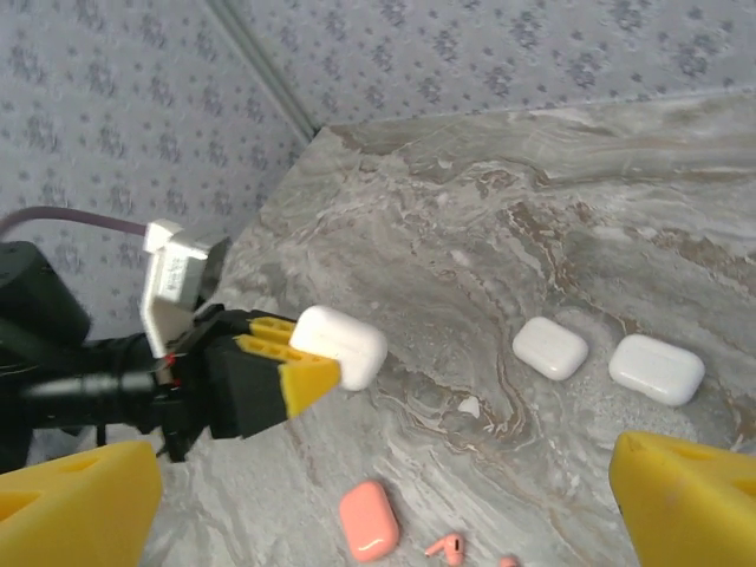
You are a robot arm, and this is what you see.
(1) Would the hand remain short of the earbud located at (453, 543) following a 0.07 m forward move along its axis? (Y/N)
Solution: Y
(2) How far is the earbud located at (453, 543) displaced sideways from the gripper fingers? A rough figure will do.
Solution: right: 0.05 m
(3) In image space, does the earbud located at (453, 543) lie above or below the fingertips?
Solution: below
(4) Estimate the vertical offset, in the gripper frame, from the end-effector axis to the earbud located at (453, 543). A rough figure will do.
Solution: down: 0.25 m
